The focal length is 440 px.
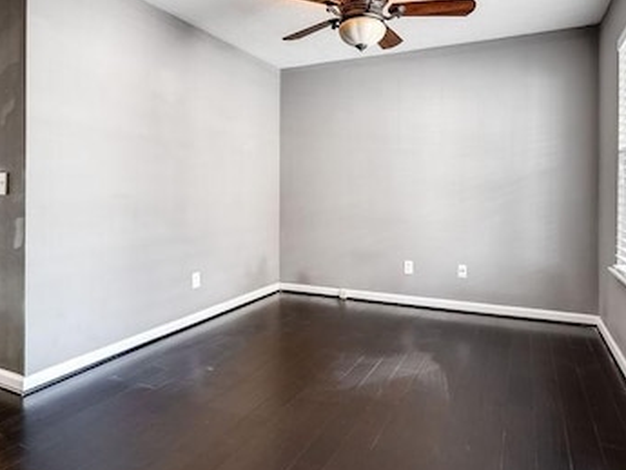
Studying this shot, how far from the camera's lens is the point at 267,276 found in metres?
4.71

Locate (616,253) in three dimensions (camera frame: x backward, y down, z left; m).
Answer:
(-2.87, 0.11, -2.03)

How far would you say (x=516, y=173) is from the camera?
12.0 ft

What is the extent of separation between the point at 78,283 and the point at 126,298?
1.27 feet

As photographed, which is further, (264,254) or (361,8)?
(264,254)

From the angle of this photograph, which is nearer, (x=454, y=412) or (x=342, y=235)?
(x=454, y=412)

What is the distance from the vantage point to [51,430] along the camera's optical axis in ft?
7.44

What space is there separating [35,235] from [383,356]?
7.32 feet

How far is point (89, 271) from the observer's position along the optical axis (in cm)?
292

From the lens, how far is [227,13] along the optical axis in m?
3.23

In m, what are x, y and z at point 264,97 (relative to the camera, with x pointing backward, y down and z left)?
(-4.43, -1.43, 0.49)

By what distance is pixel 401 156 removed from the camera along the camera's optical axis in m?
4.13

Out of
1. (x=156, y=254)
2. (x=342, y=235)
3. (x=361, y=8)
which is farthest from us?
(x=342, y=235)

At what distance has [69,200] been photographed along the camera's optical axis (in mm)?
2748

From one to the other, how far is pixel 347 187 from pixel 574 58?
229 centimetres

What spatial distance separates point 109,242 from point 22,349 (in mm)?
749

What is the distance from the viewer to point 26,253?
2.56m

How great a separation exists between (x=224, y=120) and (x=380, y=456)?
117 inches

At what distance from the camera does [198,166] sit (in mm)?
3720

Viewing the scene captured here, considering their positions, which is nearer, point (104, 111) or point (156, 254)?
point (104, 111)

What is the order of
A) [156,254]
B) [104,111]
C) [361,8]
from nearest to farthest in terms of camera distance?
[361,8] < [104,111] < [156,254]

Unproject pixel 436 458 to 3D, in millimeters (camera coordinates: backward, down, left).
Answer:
(-1955, 921, -526)

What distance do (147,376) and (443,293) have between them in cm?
254
